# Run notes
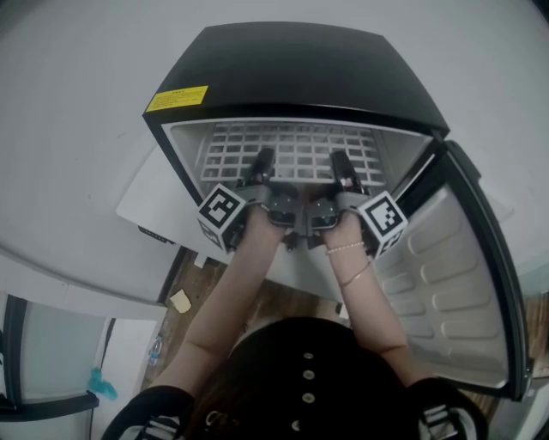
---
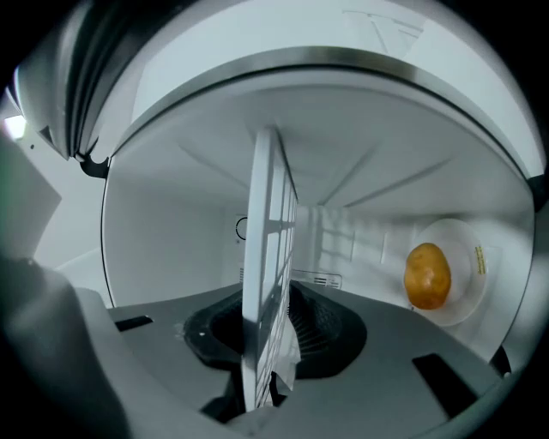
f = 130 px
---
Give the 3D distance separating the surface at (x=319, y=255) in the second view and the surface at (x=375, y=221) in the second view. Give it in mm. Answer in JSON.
{"result_mm": 120}
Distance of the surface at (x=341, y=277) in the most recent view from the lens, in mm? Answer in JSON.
{"result_mm": 213}
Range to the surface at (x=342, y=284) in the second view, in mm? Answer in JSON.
{"result_mm": 212}
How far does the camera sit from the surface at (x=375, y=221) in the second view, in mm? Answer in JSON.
{"result_mm": 197}
